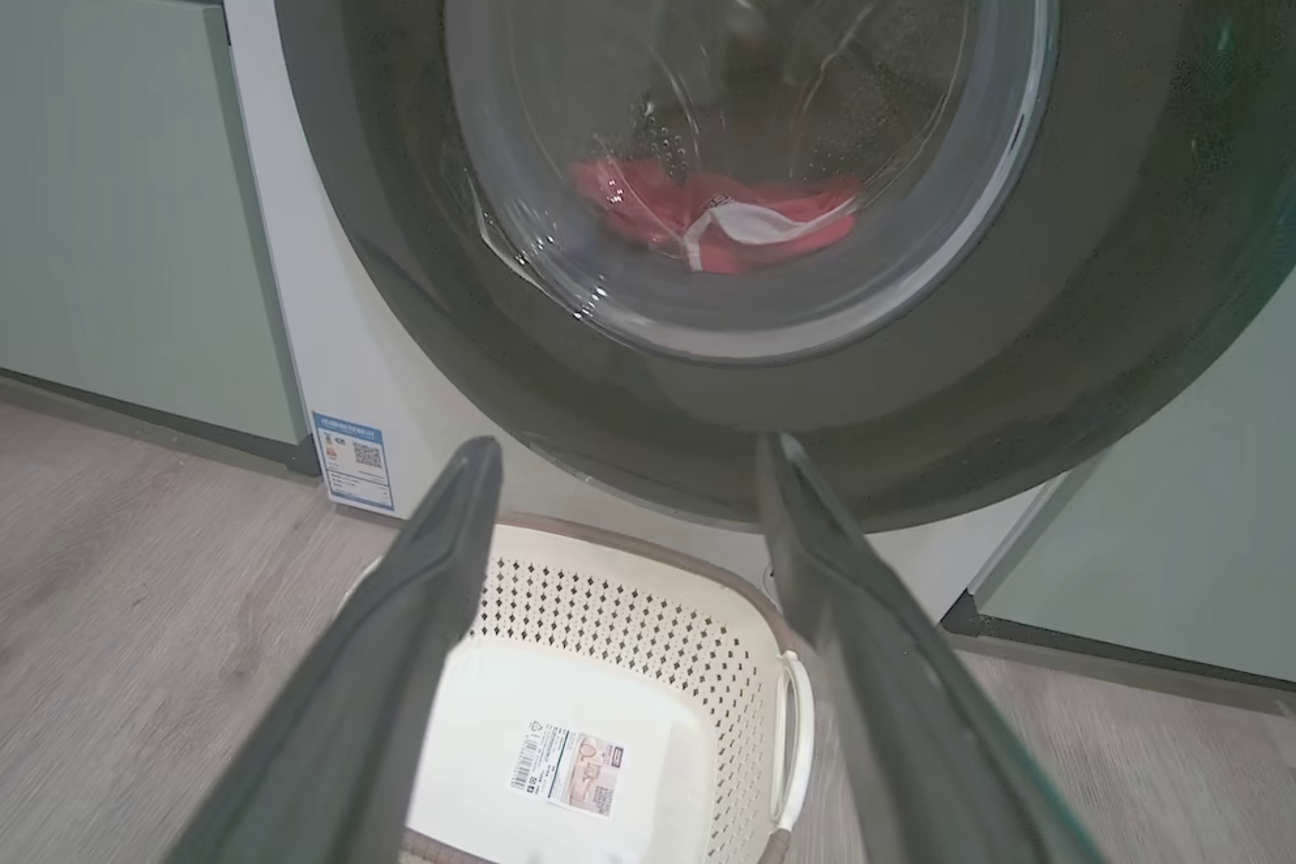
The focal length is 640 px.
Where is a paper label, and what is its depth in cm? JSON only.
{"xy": [570, 764], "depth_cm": 53.1}
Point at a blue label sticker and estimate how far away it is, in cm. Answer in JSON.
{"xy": [350, 441], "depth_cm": 61.1}
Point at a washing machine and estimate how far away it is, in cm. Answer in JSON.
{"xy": [865, 187], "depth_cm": 42.2}
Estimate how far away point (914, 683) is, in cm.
5.9
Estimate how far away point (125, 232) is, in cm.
52.1
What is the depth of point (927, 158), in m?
0.389
